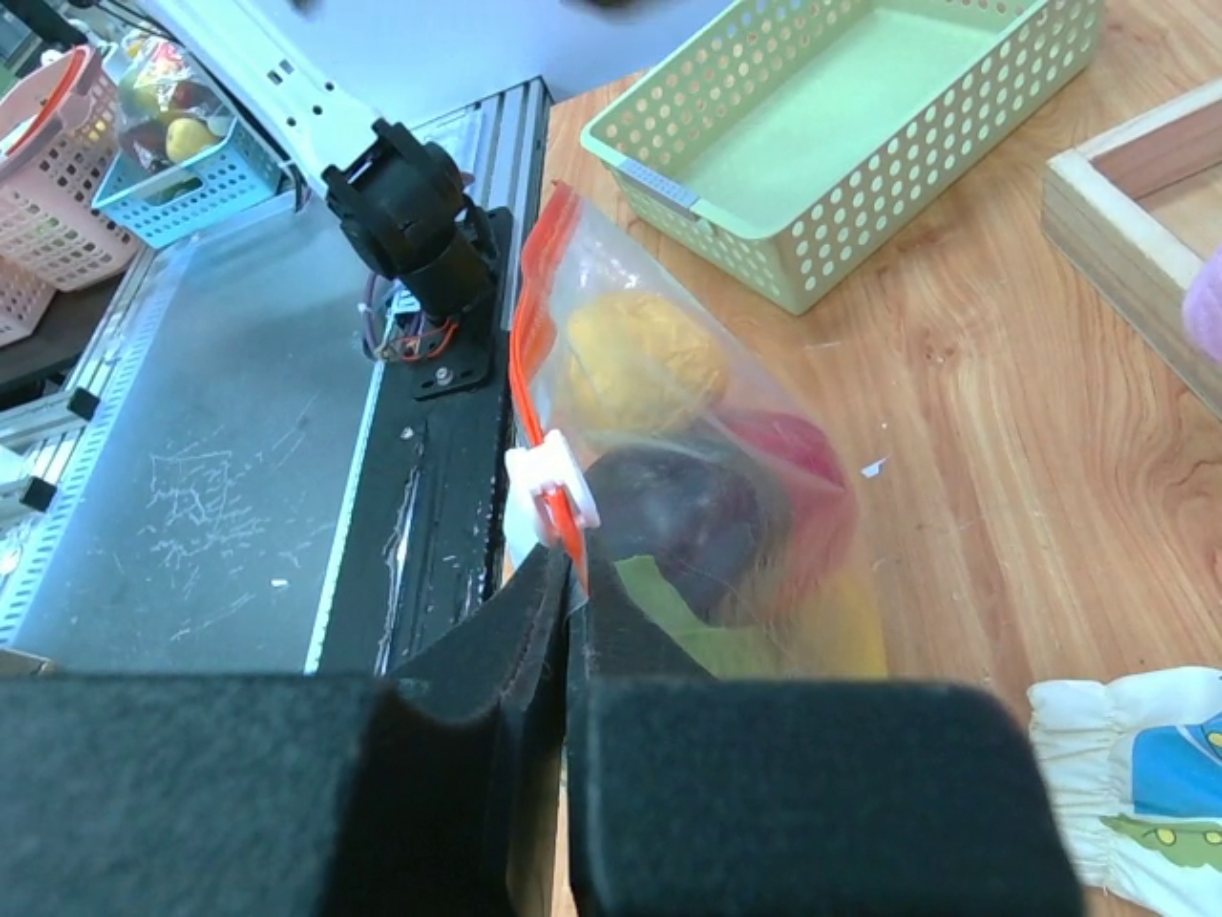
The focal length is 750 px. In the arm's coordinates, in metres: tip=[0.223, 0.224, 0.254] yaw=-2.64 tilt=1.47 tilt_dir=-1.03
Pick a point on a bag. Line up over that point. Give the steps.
Bag: at (722, 505)
Going straight down, the gripper lands at: (573, 551)
Gap right in the picture ≈ 0.025 m
Gap up in the picture ≈ 0.024 m
Picture right, in the arm's axes = (cos(yaw), sin(yaw)) = (cos(-2.64), sin(-2.64)) = (-0.877, -0.481)
Picture up, in the arm's axes = (-sin(yaw), cos(yaw)) = (0.481, -0.877)
Move = gap right × picture right + gap up × picture up = 0.025 × (-0.877, -0.481) + 0.024 × (0.481, -0.877) = (-0.010, -0.033) m
New position = tip + move = (0.223, 0.224) + (-0.010, -0.033) = (0.213, 0.191) m
Length of the move = √((-0.010)² + (-0.033)²) = 0.034 m
Lined up to begin with (within 0.02 m)? 0.034 ≥ 0.02, so no
